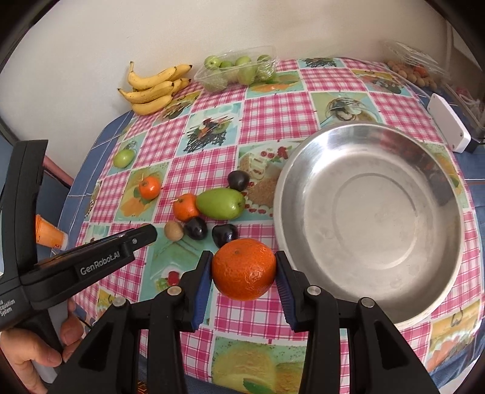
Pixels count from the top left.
Want the round silver metal bowl at 367,212 farther from the image centre? Push it from which side, right or left?
left

A gripper starting at the camera moves straight at a fixed speed. Which of the orange at 245,264 or the green mango at 221,204 takes more time to reach?
the green mango

